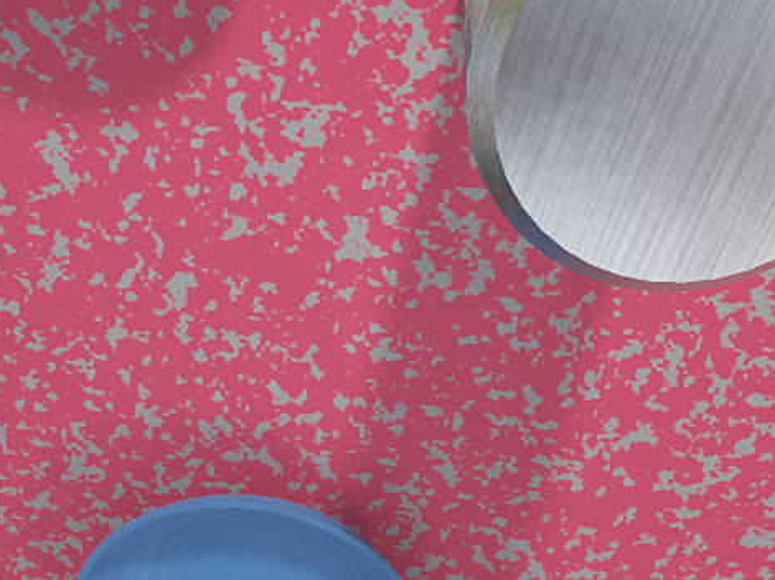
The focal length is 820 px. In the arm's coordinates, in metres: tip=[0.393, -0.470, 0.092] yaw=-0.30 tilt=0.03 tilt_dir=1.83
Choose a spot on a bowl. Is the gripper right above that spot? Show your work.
Bowl: pixel (238, 562)
Spot straight below the gripper: (458, 114)
Error right in the picture ≈ -0.086 m
Error up in the picture ≈ -0.182 m
Picture right, in the arm's axes = (cos(yaw), sin(yaw)) = (cos(-0.30), sin(-0.30)) = (0.955, -0.296)
Picture up, in the arm's axes = (-sin(yaw), cos(yaw)) = (0.296, 0.955)
Move = error right × picture right + error up × picture up = -0.086 × (0.955, -0.296) + (-0.182) × (0.296, 0.955) = (-0.136, -0.148) m
Goal = tip + move = (0.393, -0.470) + (-0.136, -0.148) = (0.257, -0.618) m
Length of the move = √((-0.136)² + (-0.148)²) = 0.201 m
Lined up (within 0.02 m)? 0.201 ≥ 0.02, so no
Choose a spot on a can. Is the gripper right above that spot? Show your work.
Can: pixel (683, 63)
Spot straight below the gripper: (458, 114)
Error right in the picture ≈ 0.032 m
Error up in the picture ≈ 0.045 m
Picture right, in the arm's axes = (cos(yaw), sin(yaw)) = (cos(-0.30), sin(-0.30)) = (0.955, -0.296)
Picture up, in the arm's axes = (-sin(yaw), cos(yaw)) = (0.296, 0.955)
Move = error right × picture right + error up × picture up = 0.032 × (0.955, -0.296) + 0.045 × (0.296, 0.955) = (0.044, 0.034) m
Goal = tip + move = (0.393, -0.470) + (0.044, 0.034) = (0.437, -0.436) m
Length of the move = √(0.044² + 0.034²) = 0.056 m
Lined up (within 0.02 m)? 0.056 ≥ 0.02, so no
